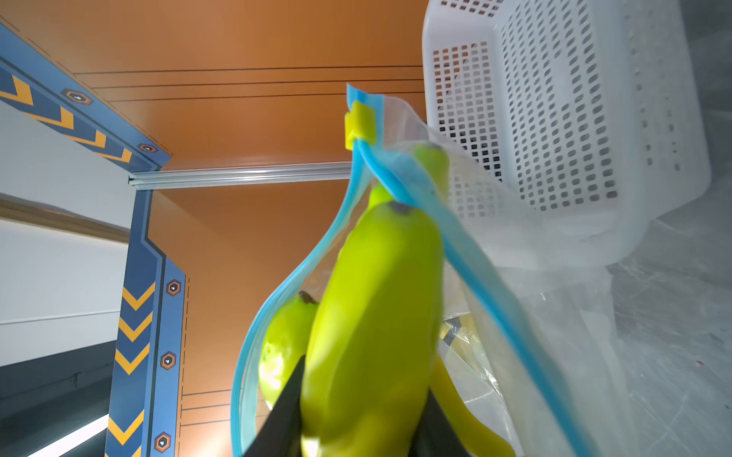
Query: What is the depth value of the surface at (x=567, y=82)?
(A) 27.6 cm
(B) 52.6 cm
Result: A
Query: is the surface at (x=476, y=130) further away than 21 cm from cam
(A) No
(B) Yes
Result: B
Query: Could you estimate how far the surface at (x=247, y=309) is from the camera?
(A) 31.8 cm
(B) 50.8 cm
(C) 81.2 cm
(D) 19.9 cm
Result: C
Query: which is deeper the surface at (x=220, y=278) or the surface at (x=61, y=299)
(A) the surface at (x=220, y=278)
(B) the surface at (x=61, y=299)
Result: B
